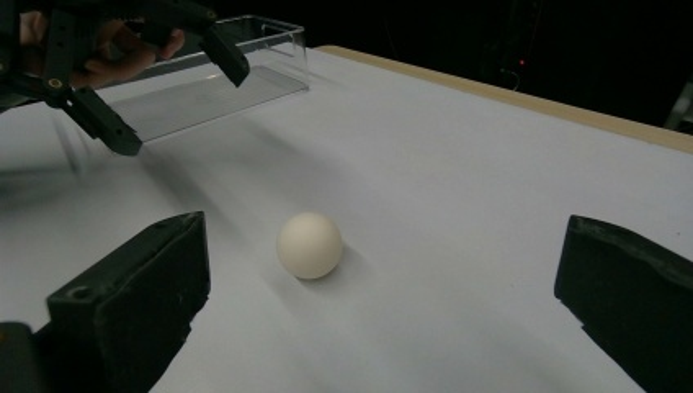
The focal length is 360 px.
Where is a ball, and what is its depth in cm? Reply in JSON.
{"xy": [309, 244], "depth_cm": 19.9}
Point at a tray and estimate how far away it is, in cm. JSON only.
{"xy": [270, 84], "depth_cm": 49.2}
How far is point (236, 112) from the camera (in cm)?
43.2
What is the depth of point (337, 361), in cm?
18.0
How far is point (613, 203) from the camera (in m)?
0.265
